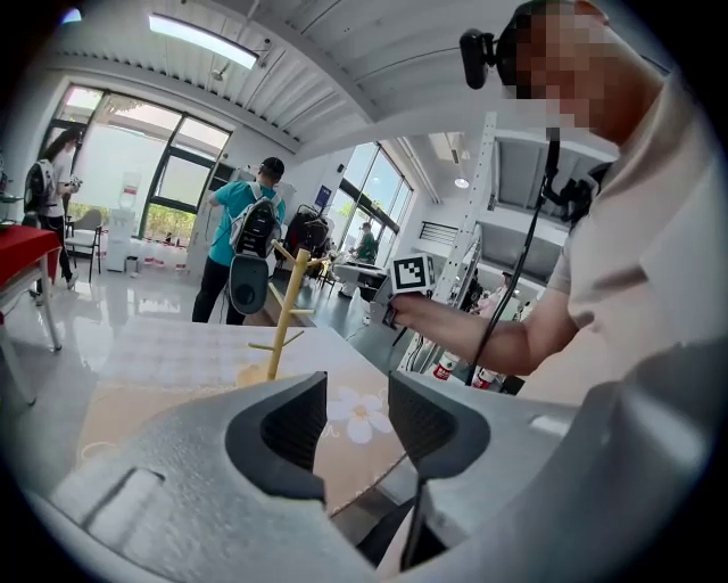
1. Find the distance between the mug tree at 284,314 and the camera.
Its depth is about 0.32 m.
2. So how far away from us is point 259,153 in this picture?
2.25 m, roughly.
3. Judging by depth only, is point 331,157 nearer to the viewer than point 453,182? (Y/N)
Y
4. From this vantage point, how far off is point 400,193?
Depth: 5.62 m.
